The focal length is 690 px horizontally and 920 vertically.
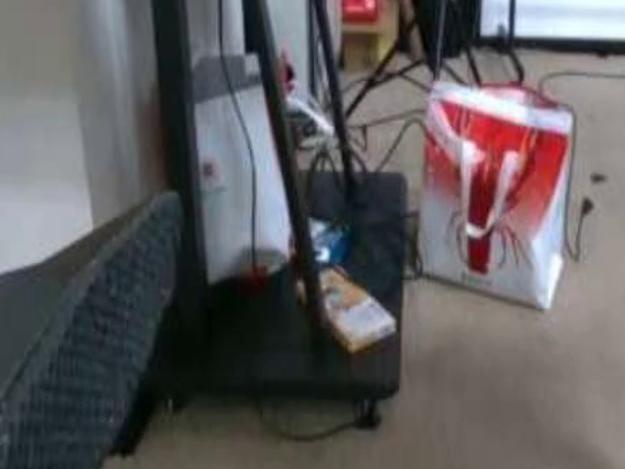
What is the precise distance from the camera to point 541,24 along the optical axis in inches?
110.21

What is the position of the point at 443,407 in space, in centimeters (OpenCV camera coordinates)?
(22.4, 21.9, 116.4)

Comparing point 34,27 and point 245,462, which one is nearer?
point 34,27

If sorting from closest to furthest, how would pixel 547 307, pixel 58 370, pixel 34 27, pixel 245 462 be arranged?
pixel 58 370
pixel 34 27
pixel 245 462
pixel 547 307

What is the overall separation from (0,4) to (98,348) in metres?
0.926

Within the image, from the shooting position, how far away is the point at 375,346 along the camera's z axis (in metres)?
1.161

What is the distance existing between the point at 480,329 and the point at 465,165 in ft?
0.793

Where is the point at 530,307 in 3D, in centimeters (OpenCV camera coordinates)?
(44.5, 11.3, 137.3)

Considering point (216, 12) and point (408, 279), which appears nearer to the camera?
point (216, 12)

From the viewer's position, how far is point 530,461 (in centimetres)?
105.3

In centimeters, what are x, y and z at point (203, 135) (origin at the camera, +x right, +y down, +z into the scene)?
(-17.3, -12.2, 115.5)

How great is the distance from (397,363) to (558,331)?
38.5 cm

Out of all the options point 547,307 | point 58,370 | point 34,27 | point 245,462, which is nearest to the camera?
point 58,370

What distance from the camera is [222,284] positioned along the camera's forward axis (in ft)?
4.310

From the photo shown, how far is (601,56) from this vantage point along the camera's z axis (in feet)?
9.139

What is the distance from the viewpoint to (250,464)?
1.097m

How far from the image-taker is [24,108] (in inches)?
37.71

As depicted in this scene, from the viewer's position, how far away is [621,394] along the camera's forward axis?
115.8 centimetres

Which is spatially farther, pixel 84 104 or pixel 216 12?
pixel 216 12

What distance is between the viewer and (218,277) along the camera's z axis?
123.1 centimetres

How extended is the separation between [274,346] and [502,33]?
2005 millimetres

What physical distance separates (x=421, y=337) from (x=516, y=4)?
1.821m

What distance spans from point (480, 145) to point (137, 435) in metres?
0.725
